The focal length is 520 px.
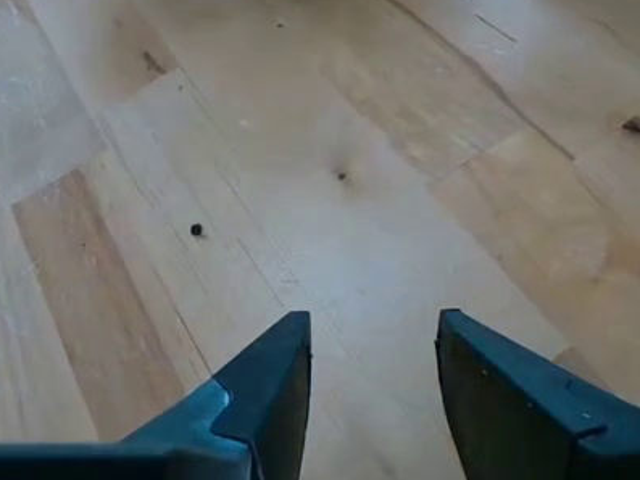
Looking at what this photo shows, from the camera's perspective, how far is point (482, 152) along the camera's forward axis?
0.180 m

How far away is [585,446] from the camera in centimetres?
5.5

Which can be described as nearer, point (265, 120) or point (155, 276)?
point (155, 276)

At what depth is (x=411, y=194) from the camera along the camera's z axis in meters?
0.178

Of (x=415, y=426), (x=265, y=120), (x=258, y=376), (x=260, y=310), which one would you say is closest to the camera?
(x=258, y=376)

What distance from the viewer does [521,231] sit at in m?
0.165

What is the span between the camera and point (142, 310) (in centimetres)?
17.5

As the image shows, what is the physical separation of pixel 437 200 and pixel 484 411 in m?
0.104

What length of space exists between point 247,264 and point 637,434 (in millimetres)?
133

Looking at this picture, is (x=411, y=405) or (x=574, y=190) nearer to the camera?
(x=411, y=405)

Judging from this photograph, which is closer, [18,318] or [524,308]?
[524,308]

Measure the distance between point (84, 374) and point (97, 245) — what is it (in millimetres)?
47

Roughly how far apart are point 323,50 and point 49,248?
13.1cm

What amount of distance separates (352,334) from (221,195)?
0.071 meters

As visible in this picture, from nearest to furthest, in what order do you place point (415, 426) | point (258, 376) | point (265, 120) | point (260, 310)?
1. point (258, 376)
2. point (415, 426)
3. point (260, 310)
4. point (265, 120)

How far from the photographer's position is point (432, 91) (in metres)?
0.196

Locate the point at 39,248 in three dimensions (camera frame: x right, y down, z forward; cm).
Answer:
(-10.3, 0.3, 19.3)

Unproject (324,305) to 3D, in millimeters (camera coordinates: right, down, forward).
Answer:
(2, 21, 165)

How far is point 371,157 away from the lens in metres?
0.187

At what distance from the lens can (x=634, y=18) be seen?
0.644 feet

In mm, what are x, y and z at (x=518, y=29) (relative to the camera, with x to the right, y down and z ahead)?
(78, -82, 203)

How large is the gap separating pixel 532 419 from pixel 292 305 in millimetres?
108

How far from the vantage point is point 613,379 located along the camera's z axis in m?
0.141
